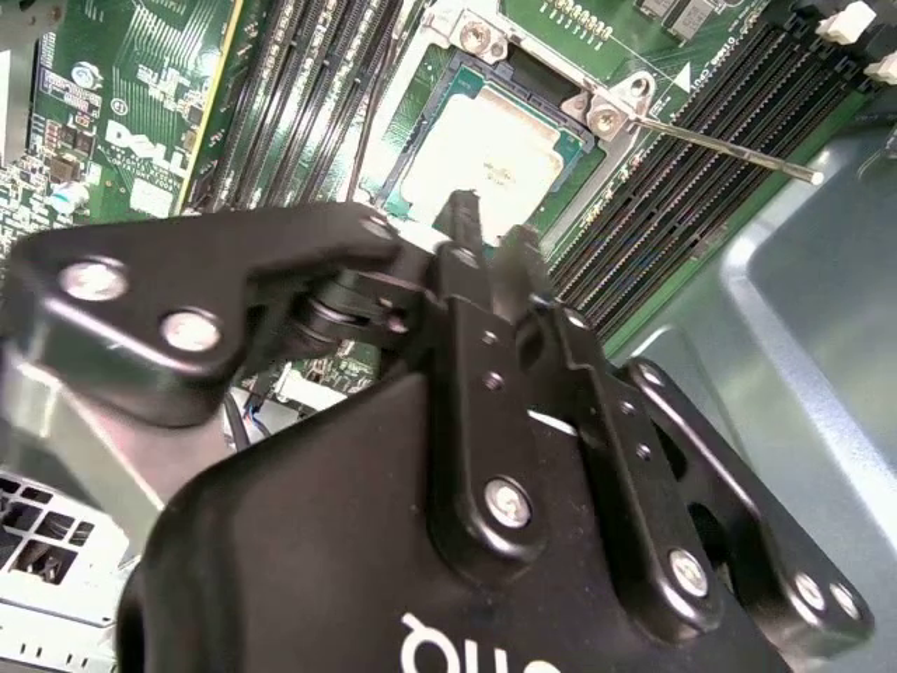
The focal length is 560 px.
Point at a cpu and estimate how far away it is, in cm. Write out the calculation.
Pixel: (491, 153)
Edge pixels: (428, 135), (536, 207)
Size in pixels = √((536 − 428)² + (207 − 135)²) = 130 px
Actual size ≈ 4.3 cm
Depth = focal length × actual size ÷ size in pixels = 560 × 4.3 ÷ 130 = 18.5 cm
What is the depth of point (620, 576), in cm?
7.5
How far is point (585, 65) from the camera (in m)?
0.165
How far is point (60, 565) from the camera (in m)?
0.230
